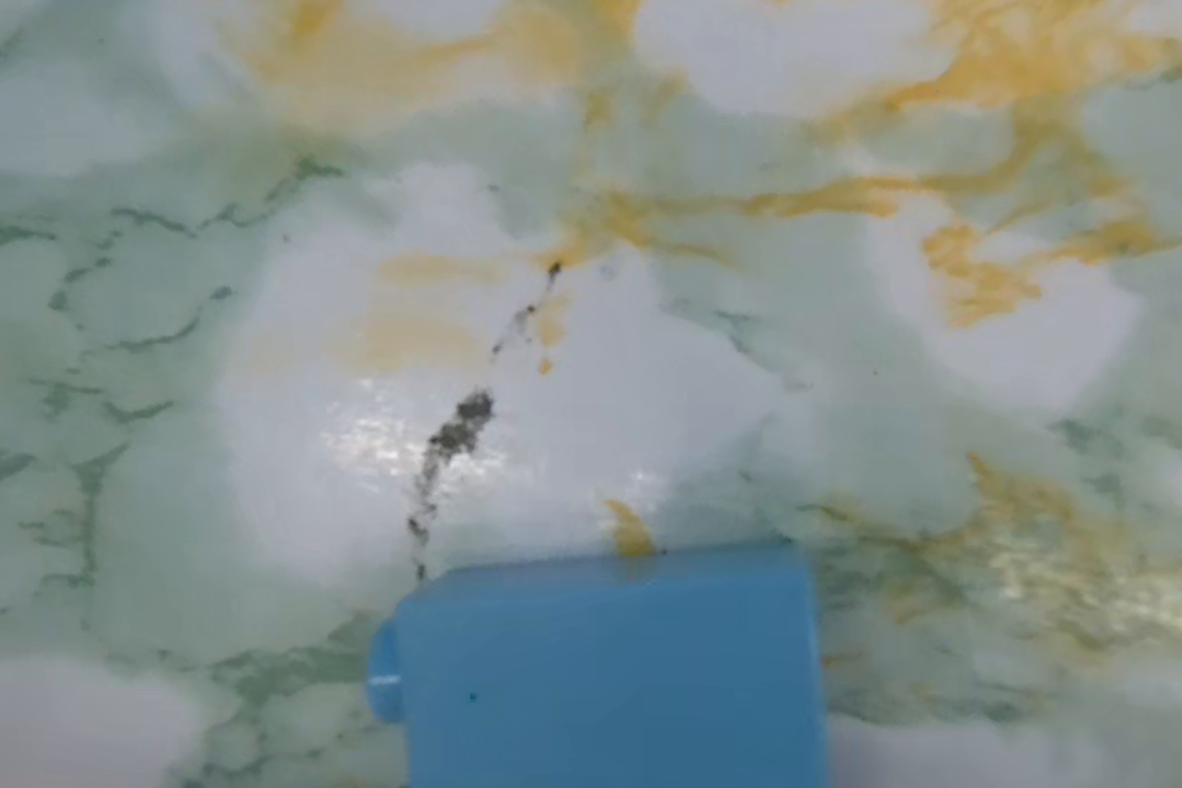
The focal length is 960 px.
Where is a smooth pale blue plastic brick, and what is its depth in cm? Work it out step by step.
Location: (601, 692)
Edges: (410, 776), (823, 744)
Apparent size = sqrt((823 - 410)**2 + (776 - 744)**2) = 414 px
Physical size ~ 3.8 cm
Depth = focal length * physical size / apparent size = 960 * 3.8 / 414 = 8.8 cm
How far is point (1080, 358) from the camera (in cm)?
9.9
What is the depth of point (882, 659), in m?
0.101
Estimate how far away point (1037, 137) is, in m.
0.098
